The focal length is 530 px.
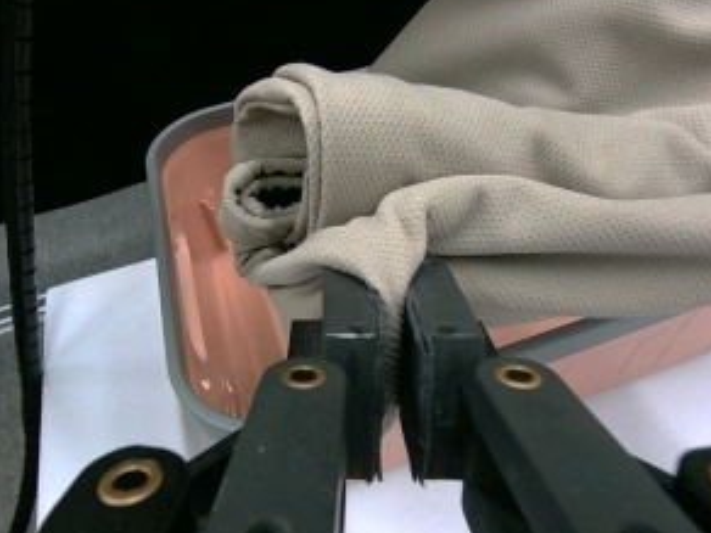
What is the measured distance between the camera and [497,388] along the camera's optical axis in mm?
68

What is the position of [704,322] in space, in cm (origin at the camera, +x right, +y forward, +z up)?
(14.1, 21.9, -2.3)

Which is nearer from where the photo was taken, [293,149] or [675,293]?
[675,293]

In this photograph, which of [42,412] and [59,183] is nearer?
[42,412]

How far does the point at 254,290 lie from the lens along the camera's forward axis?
30.8 cm

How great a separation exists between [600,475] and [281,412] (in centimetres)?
3.5

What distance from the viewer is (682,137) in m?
0.116

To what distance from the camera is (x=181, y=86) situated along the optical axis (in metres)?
1.126

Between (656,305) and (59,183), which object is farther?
(59,183)

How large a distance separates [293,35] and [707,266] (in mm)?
1122

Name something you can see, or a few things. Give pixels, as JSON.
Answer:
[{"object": "cloth", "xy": [573, 195]}]

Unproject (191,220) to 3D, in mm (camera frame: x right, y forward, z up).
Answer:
(-91, 289, 26)

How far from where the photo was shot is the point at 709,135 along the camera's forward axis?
0.115 m

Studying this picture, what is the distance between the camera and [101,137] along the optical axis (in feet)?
3.844

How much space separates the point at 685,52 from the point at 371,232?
0.273 feet

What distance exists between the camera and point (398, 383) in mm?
91

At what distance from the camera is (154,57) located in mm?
1064

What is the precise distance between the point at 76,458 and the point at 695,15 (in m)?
0.291
